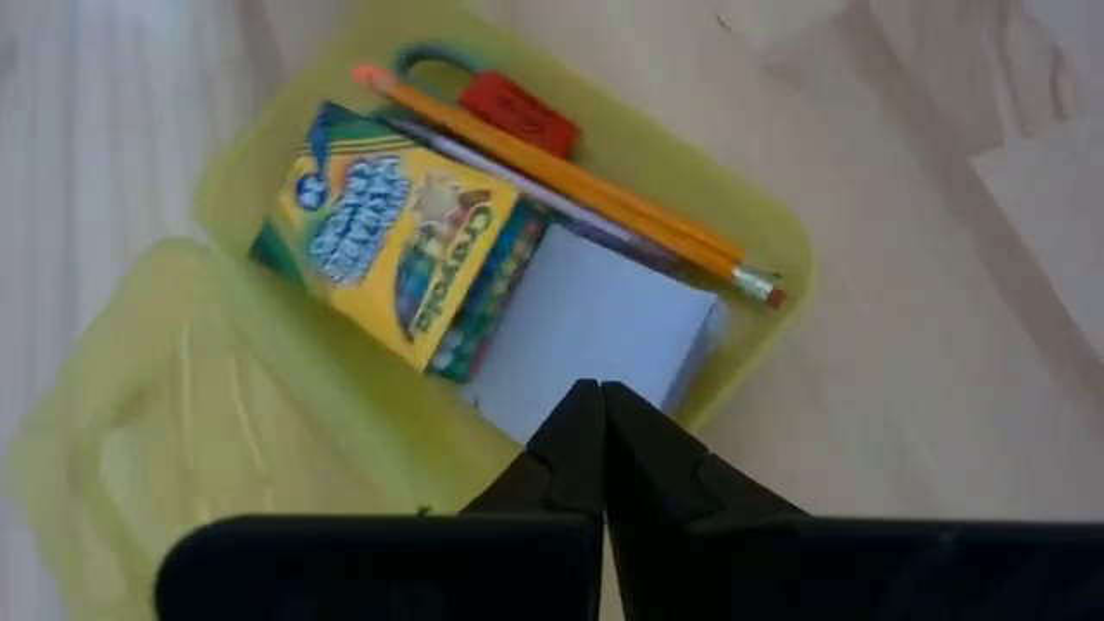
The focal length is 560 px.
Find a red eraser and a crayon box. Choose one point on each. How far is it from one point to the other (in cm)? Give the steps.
Red eraser: at (516, 109), depth ≈ 22.6 cm
Crayon box: at (406, 233), depth ≈ 19.7 cm
Gap across the image ≈ 6.6 cm
Depth gap = 22.6 - 19.7 = 2.9 cm
Straight-line distance = √(gap across the image² + depth gap²) = √(6.6² + 2.9²) = 7.2 cm
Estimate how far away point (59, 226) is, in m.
0.322
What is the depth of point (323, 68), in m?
0.249
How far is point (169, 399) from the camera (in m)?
0.243
